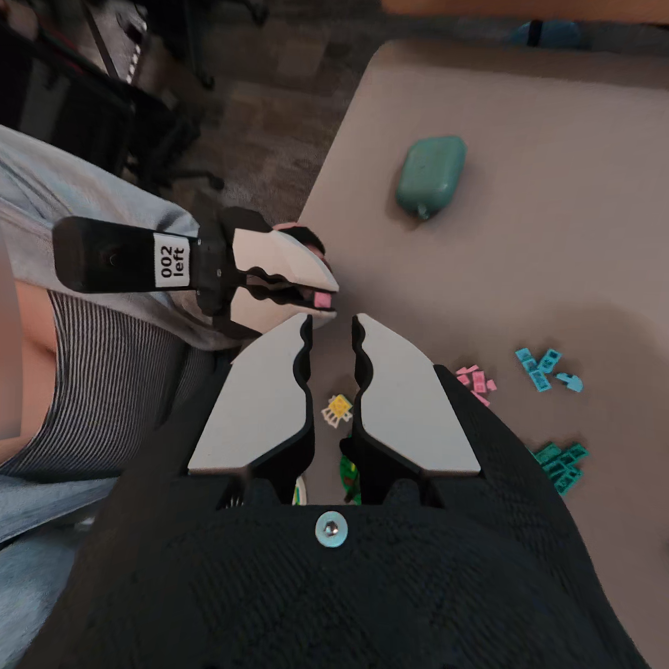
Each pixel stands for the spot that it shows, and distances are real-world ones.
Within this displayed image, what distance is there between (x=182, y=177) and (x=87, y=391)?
59.10 inches

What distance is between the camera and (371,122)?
281 millimetres

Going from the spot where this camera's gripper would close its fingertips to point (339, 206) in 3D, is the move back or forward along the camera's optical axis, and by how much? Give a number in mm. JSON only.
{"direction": "forward", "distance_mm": 152}

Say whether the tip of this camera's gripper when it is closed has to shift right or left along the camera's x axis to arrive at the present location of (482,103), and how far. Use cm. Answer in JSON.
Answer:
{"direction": "right", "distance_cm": 12.4}

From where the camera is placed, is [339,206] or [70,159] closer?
[339,206]

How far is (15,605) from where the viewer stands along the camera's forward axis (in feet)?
0.874

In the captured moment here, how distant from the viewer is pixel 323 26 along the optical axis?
3.802ft

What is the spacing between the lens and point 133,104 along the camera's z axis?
143.6 cm

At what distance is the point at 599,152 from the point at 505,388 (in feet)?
0.593

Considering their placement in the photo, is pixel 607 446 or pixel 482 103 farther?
pixel 482 103

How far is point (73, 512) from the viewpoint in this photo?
0.330 m

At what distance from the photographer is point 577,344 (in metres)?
0.202

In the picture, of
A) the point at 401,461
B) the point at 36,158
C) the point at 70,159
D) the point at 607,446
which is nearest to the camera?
the point at 401,461

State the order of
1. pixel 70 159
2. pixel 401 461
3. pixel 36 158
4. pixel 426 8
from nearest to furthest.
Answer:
pixel 401 461 → pixel 426 8 → pixel 36 158 → pixel 70 159

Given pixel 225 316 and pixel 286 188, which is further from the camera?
pixel 286 188

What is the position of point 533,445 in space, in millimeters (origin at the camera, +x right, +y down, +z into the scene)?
(151, 84, 213)

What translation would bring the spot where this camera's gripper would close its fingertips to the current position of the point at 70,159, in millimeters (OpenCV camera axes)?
(-307, -196, 183)

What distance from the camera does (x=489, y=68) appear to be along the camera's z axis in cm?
23.2

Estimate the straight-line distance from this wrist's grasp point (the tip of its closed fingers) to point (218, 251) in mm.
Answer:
115

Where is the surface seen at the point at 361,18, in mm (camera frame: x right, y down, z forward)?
(105, -1215, 1078)

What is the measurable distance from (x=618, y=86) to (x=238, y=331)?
0.315 meters

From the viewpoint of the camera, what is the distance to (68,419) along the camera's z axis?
314 millimetres

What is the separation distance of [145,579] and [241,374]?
0.053 m

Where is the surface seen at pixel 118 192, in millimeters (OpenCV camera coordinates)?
(-270, -177, 352)

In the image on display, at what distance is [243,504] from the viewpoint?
0.203 feet

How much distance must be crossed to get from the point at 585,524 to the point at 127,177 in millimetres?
2151

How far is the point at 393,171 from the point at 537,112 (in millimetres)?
113
